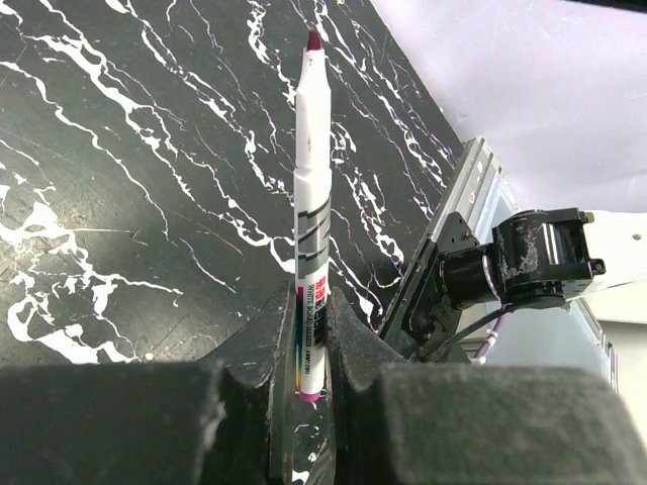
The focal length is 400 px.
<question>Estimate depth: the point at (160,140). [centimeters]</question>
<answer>27.4cm</answer>
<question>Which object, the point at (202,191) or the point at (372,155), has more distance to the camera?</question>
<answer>The point at (372,155)</answer>
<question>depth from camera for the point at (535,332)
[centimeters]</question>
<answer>58.9cm</answer>
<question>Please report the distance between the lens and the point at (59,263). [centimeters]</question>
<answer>21.6cm</answer>
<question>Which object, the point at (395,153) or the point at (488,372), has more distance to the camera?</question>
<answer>The point at (395,153)</answer>
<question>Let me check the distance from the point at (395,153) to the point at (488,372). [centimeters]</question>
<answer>45.5cm</answer>
